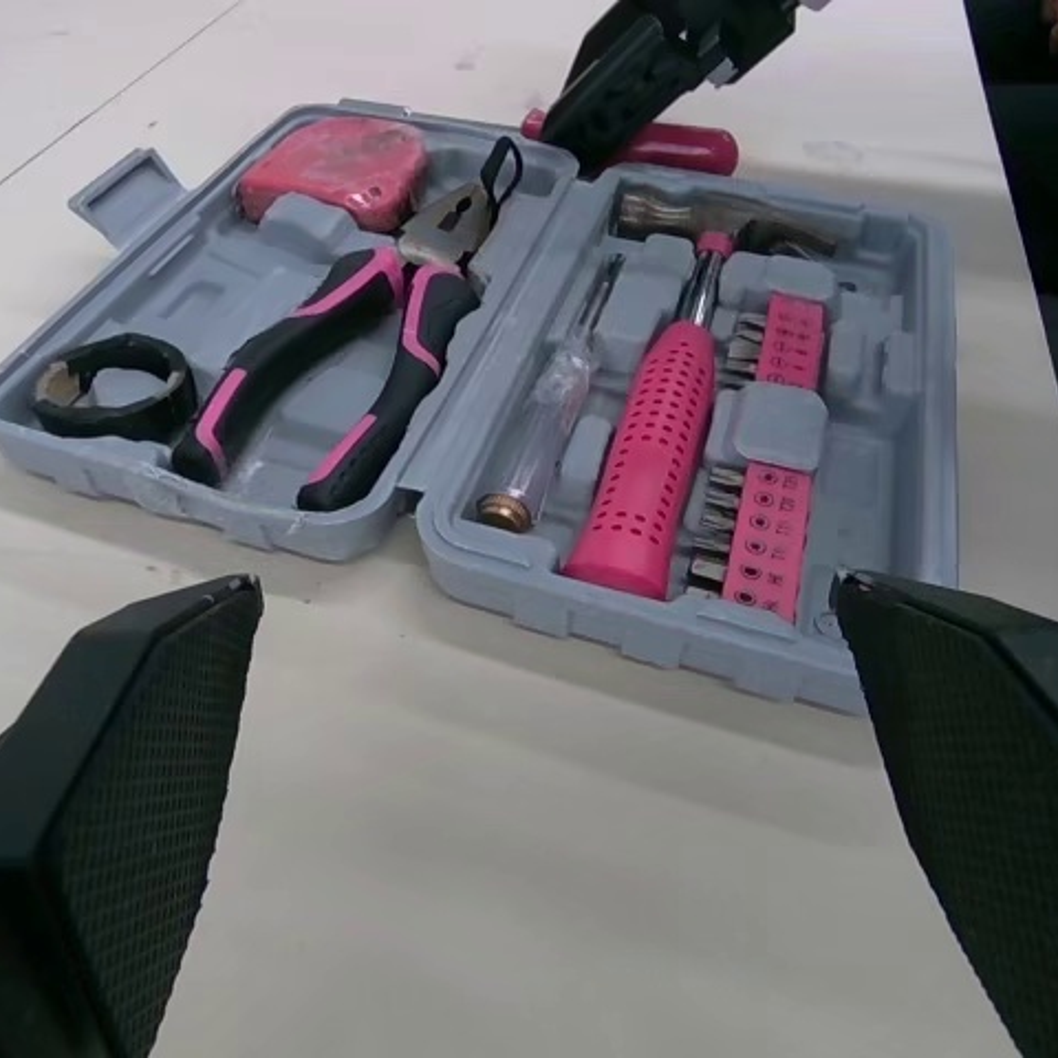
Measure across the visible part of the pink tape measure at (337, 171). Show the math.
Physical size ≈ 6.0 cm
Opposite edges: (254, 164), (421, 179)
Size in the image = √((421 - 254)² + (179 - 164)²) = 168 px
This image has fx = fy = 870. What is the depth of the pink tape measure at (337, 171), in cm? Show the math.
Depth = focal length × physical size / size in the image = 870 × 6.0 / 168 = 31.1 cm
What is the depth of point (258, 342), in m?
0.243
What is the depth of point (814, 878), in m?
0.171
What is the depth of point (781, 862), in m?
0.173
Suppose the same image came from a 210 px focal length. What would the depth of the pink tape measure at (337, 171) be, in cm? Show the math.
Depth = focal length × physical size / size in the image = 210 × 6.0 / 168 = 7.5 cm
